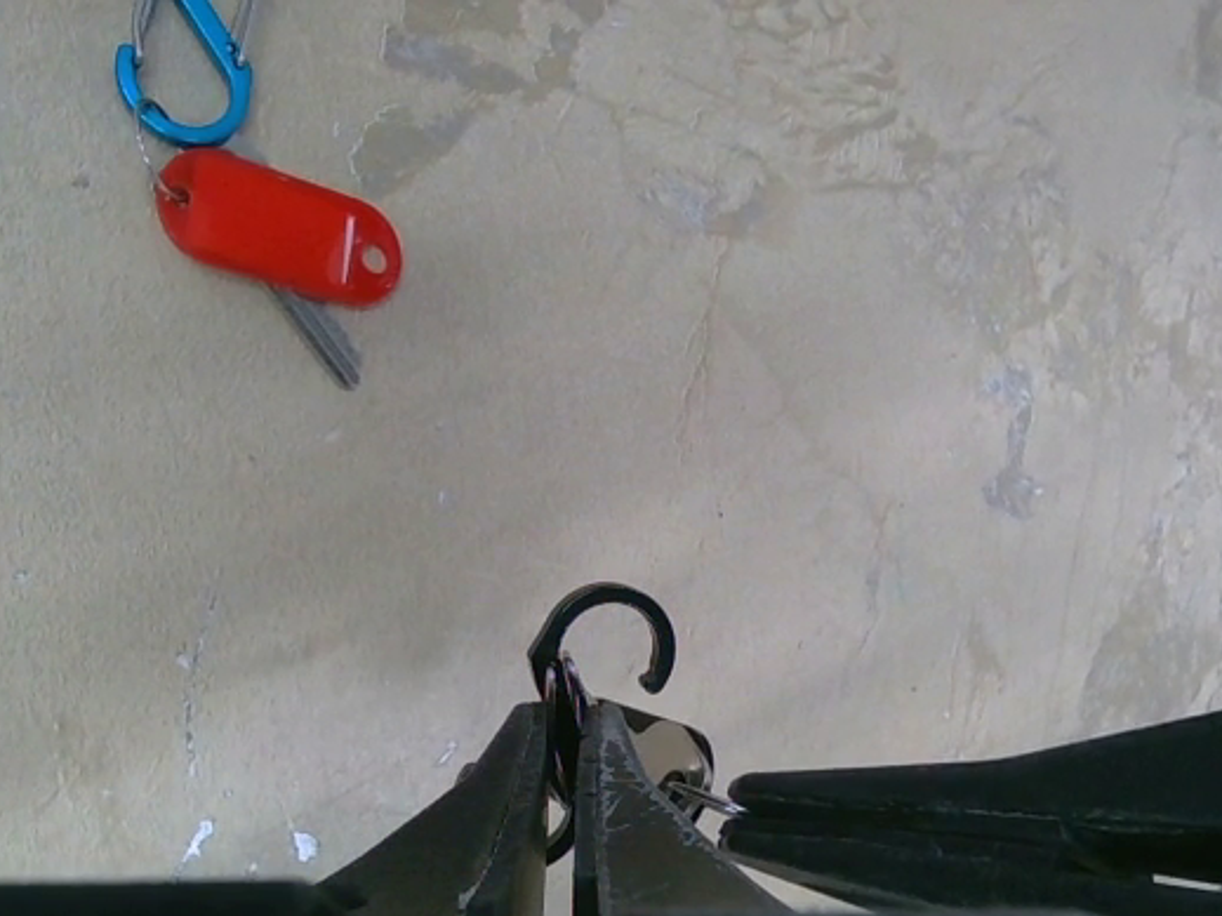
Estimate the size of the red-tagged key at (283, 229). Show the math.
Actual size ≈ 4.8 cm
Edge pixels: (160, 188), (399, 268)
Size in the image = sqrt((399 - 160)^2 + (268 - 188)^2) = 252 px
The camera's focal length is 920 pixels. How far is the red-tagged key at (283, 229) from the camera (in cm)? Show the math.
Depth = focal length * actual size / size in the image = 920 * 4.8 / 252 = 17.5 cm
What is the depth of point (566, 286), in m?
0.224
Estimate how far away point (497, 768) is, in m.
0.111
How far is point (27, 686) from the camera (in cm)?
16.5
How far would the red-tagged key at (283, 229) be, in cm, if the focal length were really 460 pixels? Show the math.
Depth = focal length * actual size / size in the image = 460 * 4.8 / 252 = 8.8 cm
